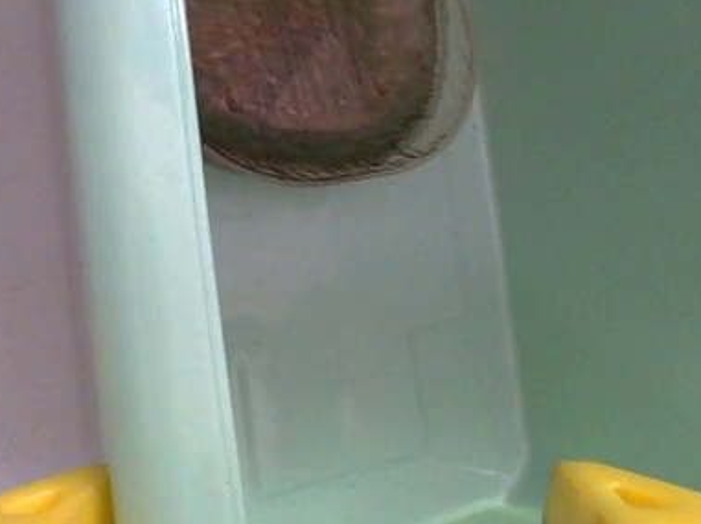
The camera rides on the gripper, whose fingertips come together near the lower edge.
(1) Is the gripper going to be short of the plastic bin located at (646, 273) even after moving 40 cm in the direction it points? (Y/N)
Solution: N
(2) Relative to my fingertips, how far to the side is the plastic bin, in centimeters?
Solution: right by 12.9 cm
